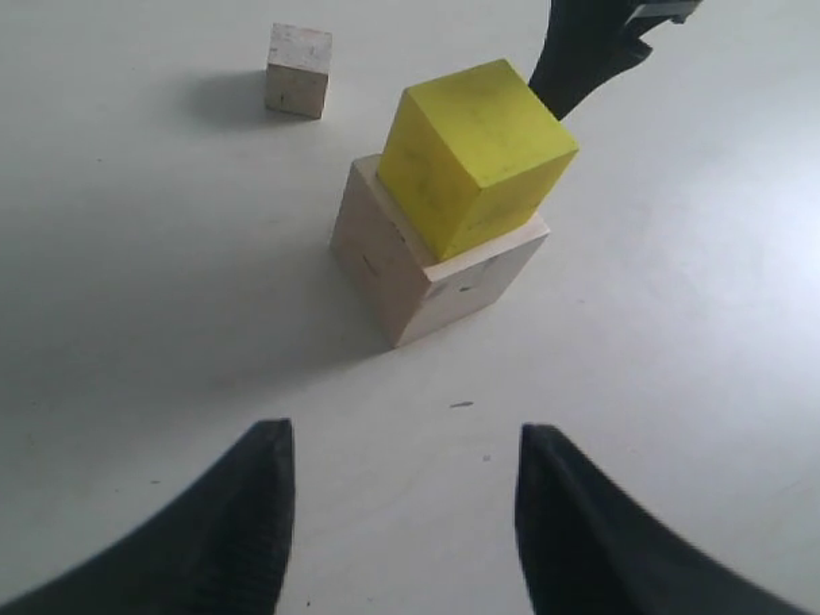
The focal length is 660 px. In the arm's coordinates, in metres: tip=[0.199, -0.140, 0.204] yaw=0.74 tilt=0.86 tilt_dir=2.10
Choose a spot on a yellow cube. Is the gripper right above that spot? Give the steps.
Yellow cube: at (477, 152)
Where the gripper would land: (294, 577)
Gap right in the image ≈ 0.050 m
Gap up in the image ≈ 0.156 m
Image right, in the arm's axes = (cos(yaw), sin(yaw)) = (cos(0.74), sin(0.74)) = (0.738, 0.674)
Image up, in the arm's axes = (-sin(yaw), cos(yaw)) = (-0.674, 0.738)
Move = gap right × image right + gap up × image up = 0.050 × (0.738, 0.674) + 0.156 × (-0.674, 0.738) = (-0.068, 0.149) m
New position = tip + move = (0.199, -0.140) + (-0.068, 0.149) = (0.131, 0.009) m
Distance to move = √((-0.068)² + 0.149²) = 0.164 m
Lined up (within 0.02 m)? 0.164 ≥ 0.02, so no
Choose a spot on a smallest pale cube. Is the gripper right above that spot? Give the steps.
Smallest pale cube: at (299, 53)
Where the gripper would land: (294, 577)
Gap right in the image ≈ -0.024 m
Gap up in the image ≈ 0.305 m
Image right, in the arm's axes = (cos(yaw), sin(yaw)) = (cos(0.74), sin(0.74)) = (0.738, 0.674)
Image up, in the arm's axes = (-sin(yaw), cos(yaw)) = (-0.674, 0.738)
Move = gap right × image right + gap up × image up = -0.024 × (0.738, 0.674) + 0.305 × (-0.674, 0.738) = (-0.223, 0.209) m
New position = tip + move = (0.199, -0.140) + (-0.223, 0.209) = (-0.024, 0.069) m
Distance to move = √((-0.223)² + 0.209²) = 0.306 m
Lined up (within 0.02 m)? 0.306 ≥ 0.02, so no
